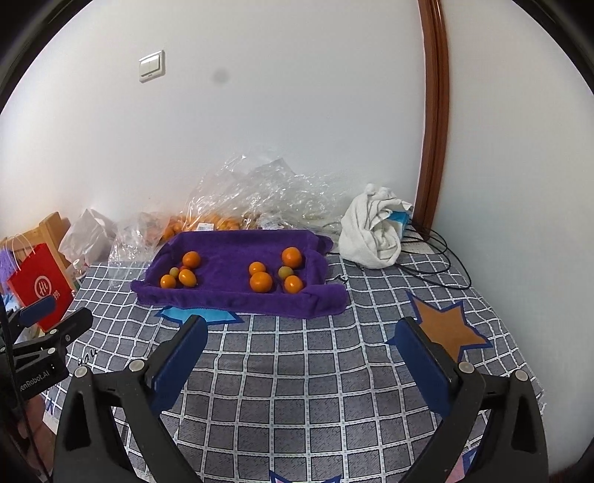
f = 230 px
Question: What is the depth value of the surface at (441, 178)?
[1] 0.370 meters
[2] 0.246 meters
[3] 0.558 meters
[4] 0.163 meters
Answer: 3

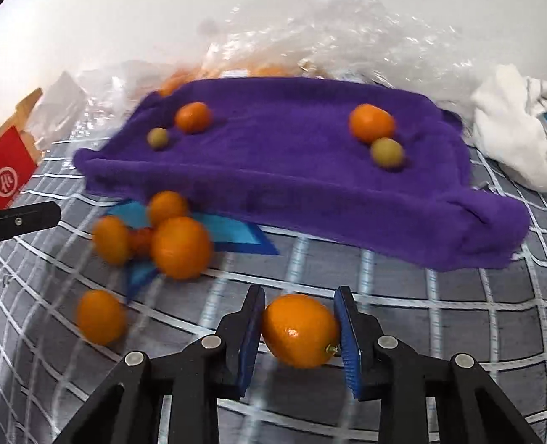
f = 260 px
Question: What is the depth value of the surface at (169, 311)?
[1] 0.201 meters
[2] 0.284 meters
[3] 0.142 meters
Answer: 3

